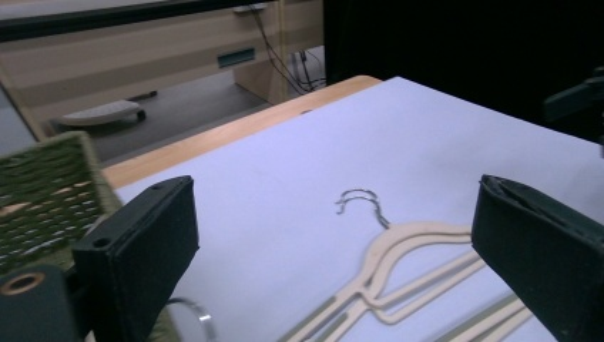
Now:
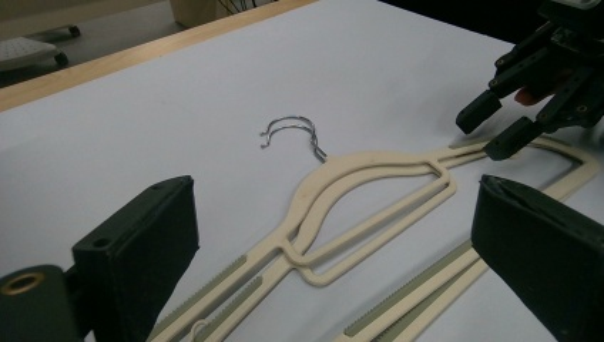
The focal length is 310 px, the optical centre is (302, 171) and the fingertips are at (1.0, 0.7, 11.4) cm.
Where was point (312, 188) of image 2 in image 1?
[380, 248]
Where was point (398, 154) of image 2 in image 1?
[446, 225]
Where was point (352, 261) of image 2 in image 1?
[414, 307]
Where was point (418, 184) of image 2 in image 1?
[463, 250]
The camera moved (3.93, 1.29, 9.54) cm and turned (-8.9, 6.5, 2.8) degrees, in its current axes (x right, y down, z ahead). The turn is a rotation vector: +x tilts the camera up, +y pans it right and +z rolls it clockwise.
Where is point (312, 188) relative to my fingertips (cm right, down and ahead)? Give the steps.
Same point in image 1: (380, 248)
Lens distortion: small
Without the rotation = (380, 248) rotated by (8.9, -6.5, -2.8) degrees = (344, 194)
Disparity in x = 344 - 312 = 32 px
Pixels from centre = 344 - 302 = 42 px
Depth = (focal length × move right - pixels from centre × move ahead) / disparity = (310 × 3.93 - 42 × 9.54) / 32 = (1218.3 - 400.68) / 32 = 817.62 / 32 = 25.6 cm
Right of the camera = (x - centre x) × depth / focal length = (312 - 302) × 25.6 / 310 = 0.8 cm
Down from the camera = (y - centre y) × depth / focal length = (188 - 171) × 25.6 / 310 = 1.4 cm
From the fingertips = (right, down, depth) - fingertips = (0.8, 1.4, 25.6) - (1.0, 0.7, 11.4) = (-0.2, 0.7, 14.2) cm
Is that point where the fingertips would close? no
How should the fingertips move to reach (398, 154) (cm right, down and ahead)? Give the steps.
Same point in image 1: (446, 225)
Lens distortion: small
Without the rotation = (446, 225) rotated by (8.9, -6.5, -2.8) degrees = (405, 169)
Disparity in y = 169 - 154 = 15 px
Pixels from centre = 169 - 171 = -2 px
Depth = (focal length × move down - pixels from centre × move ahead) / disparity = (310 × 1.29 - (-2) × 9.54) / 15 = (399.9 - (-19.08)) / 15 = 418.98 / 15 = 27.9 cm
Right of the camera = (x - centre x) × depth / focal length = (398 - 302) × 27.9 / 310 = 8.6 cm
Down from the camera = (y - centre y) × depth / focal length = (154 - 171) × 27.9 / 310 = -1.5 cm
From the fingertips = (right, down, depth) - fingertips = (8.6, -1.5, 27.9) - (1.0, 0.7, 11.4) = (7.6, -2.2, 16.5) cm
Is that point where the fingertips would close? no
